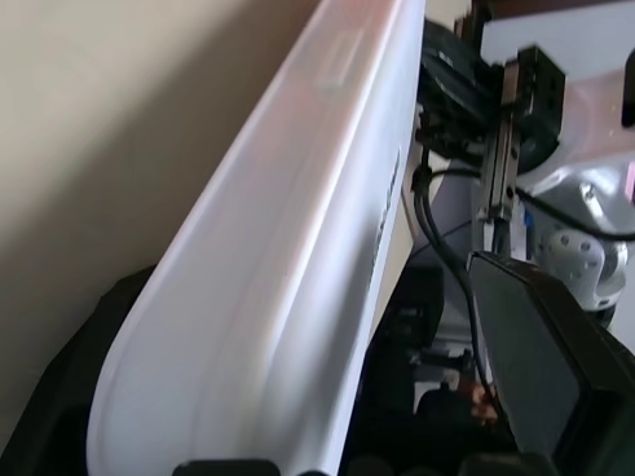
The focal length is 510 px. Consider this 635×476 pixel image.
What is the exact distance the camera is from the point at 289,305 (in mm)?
76

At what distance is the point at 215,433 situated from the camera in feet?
0.217

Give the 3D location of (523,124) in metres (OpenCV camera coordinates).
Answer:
(0.109, -0.060, 0.280)

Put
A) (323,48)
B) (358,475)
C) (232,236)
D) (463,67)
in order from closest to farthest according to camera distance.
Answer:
(358,475)
(232,236)
(323,48)
(463,67)

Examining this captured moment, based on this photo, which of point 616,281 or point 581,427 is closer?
point 581,427

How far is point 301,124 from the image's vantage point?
0.104m

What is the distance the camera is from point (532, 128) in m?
0.282

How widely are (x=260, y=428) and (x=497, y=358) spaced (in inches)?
2.39

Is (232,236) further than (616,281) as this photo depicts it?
No

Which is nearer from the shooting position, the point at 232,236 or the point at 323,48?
the point at 232,236

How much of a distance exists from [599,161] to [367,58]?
0.684ft

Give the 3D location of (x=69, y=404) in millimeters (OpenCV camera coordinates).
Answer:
(-36, 24, 70)

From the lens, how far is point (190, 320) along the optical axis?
75 mm

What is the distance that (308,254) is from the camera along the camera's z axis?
0.082m

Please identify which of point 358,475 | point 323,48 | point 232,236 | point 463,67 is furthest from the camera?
point 463,67

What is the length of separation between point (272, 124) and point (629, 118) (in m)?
0.226

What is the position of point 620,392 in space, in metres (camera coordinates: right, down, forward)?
(0.042, 0.022, 0.072)

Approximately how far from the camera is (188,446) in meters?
0.066

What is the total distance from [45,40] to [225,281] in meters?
0.056

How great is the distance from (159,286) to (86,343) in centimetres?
1.7

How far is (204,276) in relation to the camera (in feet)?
0.263

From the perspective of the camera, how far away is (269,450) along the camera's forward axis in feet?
0.223

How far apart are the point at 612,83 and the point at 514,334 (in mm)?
233
